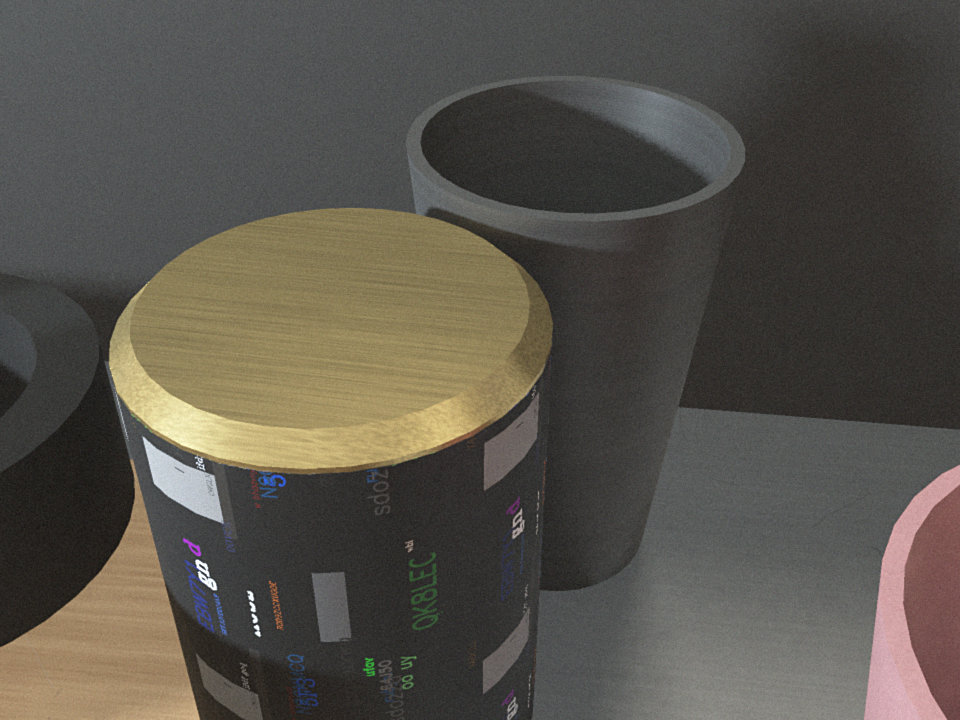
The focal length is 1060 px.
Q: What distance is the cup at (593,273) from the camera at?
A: 20.3 centimeters
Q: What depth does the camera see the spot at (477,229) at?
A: 20.4 centimeters
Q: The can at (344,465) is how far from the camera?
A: 15.1 centimeters
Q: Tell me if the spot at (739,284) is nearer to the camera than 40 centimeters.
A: no
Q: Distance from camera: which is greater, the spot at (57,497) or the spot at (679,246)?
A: the spot at (57,497)
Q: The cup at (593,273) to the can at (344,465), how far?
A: 7.3 centimeters
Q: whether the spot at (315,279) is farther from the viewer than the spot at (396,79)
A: no
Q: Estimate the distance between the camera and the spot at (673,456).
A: 31.2 centimeters
